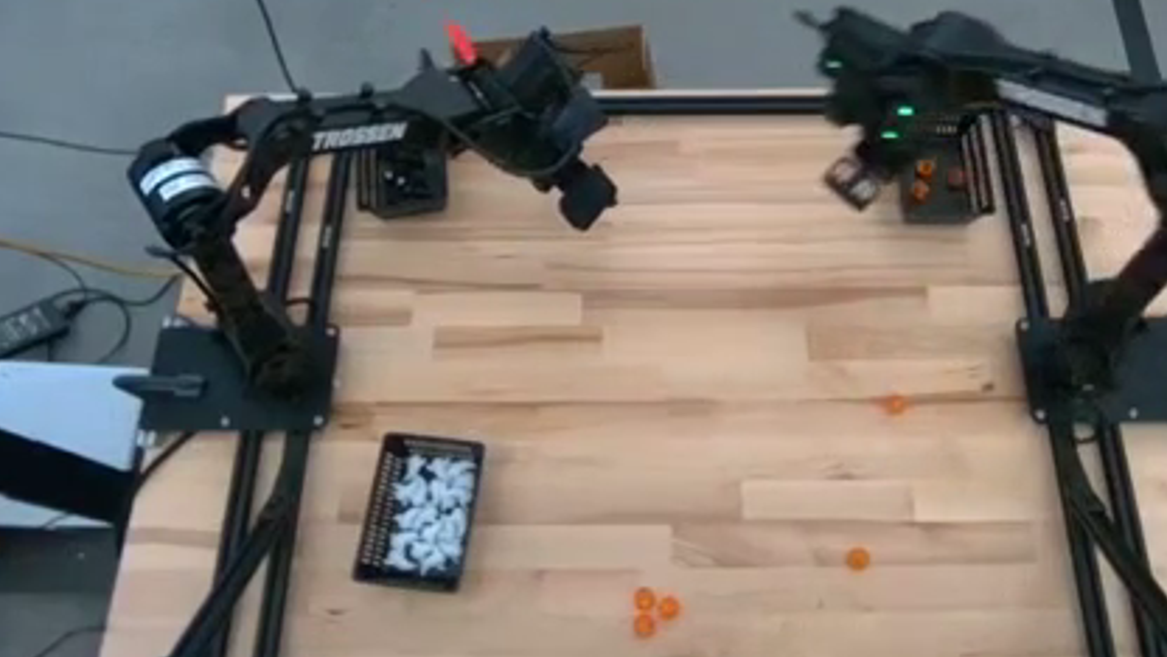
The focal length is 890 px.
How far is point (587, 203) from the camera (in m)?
0.927
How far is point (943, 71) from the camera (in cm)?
77.2
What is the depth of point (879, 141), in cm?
94.6
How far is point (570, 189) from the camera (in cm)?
94.6
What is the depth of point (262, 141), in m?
0.704
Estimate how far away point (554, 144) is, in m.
0.954
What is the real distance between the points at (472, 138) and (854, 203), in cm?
39.7
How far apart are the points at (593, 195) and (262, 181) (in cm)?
32.4
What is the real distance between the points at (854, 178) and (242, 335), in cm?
63.6
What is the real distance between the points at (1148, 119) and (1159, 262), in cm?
16.8
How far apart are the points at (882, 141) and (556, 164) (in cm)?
34.6
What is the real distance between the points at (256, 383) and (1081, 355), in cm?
85.2
